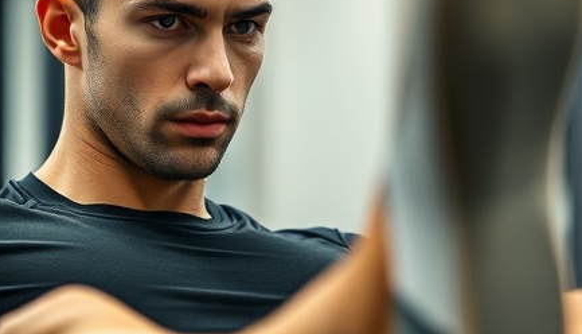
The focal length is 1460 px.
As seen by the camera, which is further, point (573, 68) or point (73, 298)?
point (73, 298)

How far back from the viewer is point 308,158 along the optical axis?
6.07 metres

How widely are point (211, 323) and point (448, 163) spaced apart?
686 millimetres

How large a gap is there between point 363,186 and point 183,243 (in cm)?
444

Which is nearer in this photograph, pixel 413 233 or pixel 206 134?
pixel 413 233

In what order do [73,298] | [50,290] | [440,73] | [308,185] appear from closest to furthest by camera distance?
[440,73]
[73,298]
[50,290]
[308,185]

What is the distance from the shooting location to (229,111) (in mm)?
1415

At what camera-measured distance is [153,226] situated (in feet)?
4.84

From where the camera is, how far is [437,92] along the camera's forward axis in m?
0.69

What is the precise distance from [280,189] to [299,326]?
213 inches

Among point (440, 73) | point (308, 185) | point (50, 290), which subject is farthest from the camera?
point (308, 185)

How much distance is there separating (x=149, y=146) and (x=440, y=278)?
0.77 m

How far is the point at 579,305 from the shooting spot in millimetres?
1023

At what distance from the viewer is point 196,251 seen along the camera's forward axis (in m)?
1.46

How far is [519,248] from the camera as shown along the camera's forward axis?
74 cm

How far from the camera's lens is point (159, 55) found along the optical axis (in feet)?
4.61

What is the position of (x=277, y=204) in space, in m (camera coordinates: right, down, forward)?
(-0.06, 0.16, 6.18)

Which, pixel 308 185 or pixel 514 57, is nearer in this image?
pixel 514 57

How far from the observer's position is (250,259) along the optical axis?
1.51 meters

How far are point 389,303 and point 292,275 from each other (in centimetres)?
79

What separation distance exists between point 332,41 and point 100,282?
468cm

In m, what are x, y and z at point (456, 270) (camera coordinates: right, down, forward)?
(0.08, 0.05, 0.71)

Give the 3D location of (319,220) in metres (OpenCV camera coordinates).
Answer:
(0.12, 0.22, 6.07)
